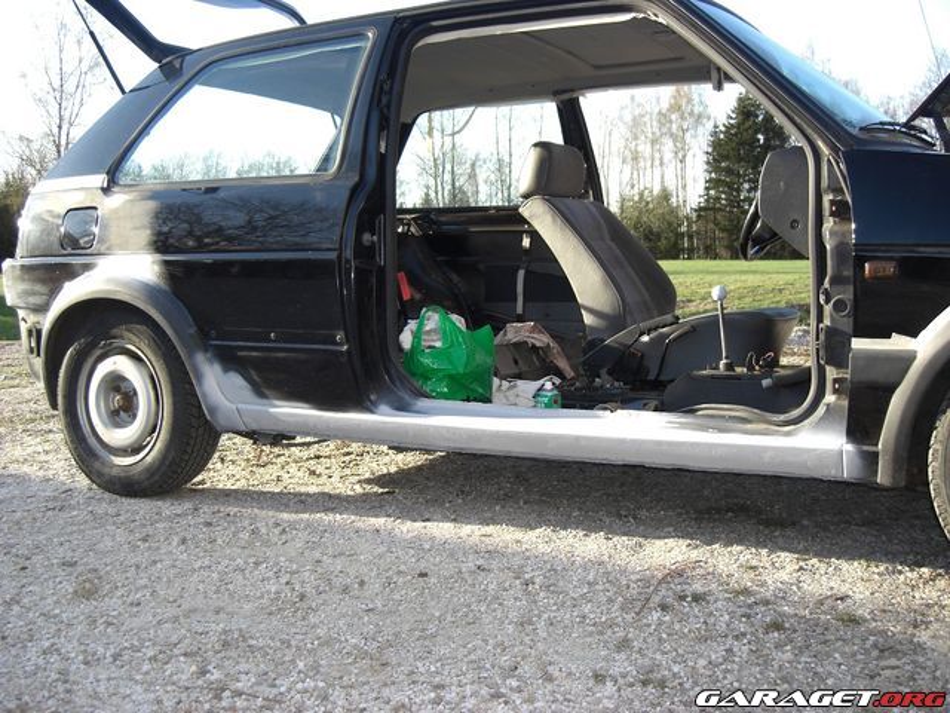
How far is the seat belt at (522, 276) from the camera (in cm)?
397.9
